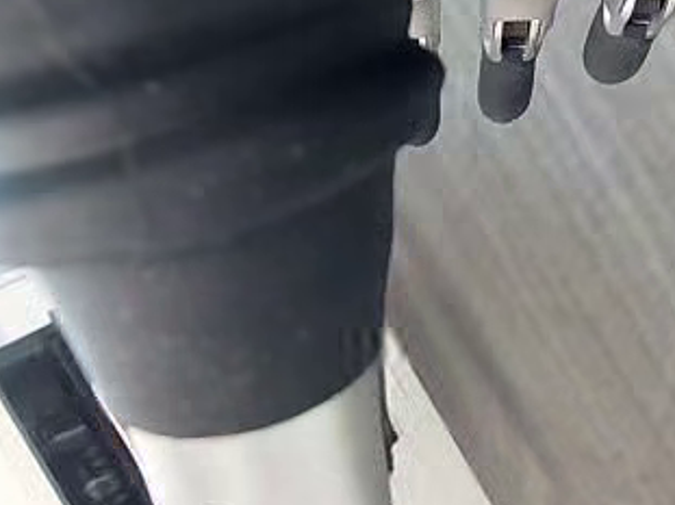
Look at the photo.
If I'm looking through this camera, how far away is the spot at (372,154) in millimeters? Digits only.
60
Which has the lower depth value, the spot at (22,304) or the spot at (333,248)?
spot at (333,248)
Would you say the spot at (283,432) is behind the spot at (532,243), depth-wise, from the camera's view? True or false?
False
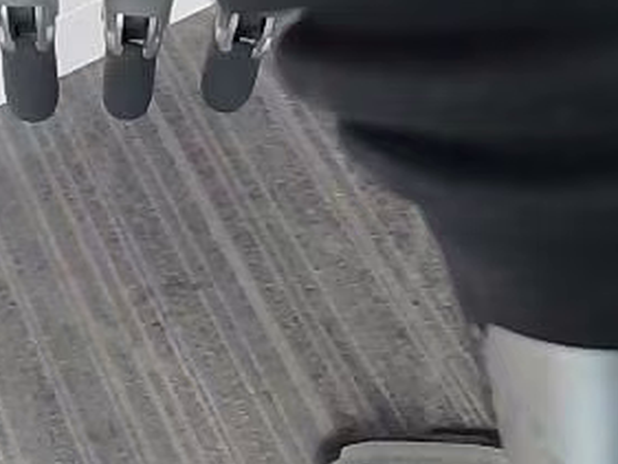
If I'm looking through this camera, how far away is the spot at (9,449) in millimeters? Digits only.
560
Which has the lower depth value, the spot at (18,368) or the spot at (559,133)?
spot at (559,133)
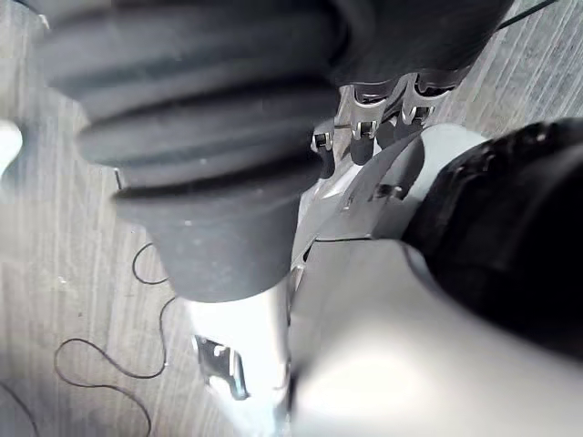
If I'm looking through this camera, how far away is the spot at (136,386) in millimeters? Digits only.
919
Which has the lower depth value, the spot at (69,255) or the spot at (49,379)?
spot at (69,255)
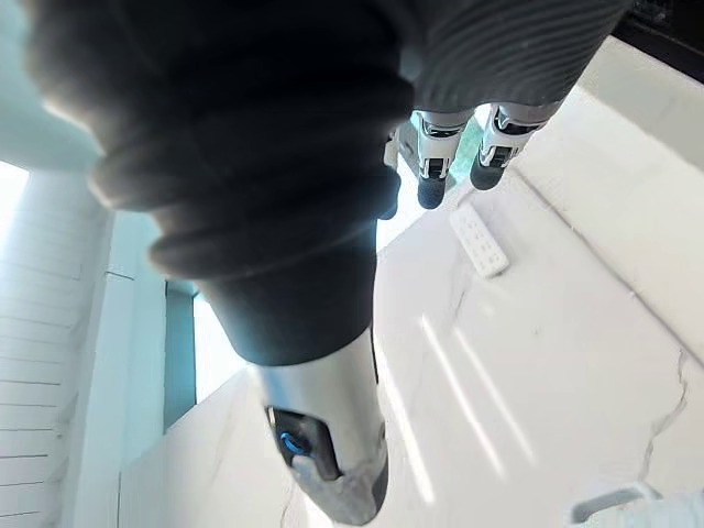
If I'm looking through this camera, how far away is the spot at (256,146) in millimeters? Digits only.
46
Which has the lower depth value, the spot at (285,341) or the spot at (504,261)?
spot at (285,341)
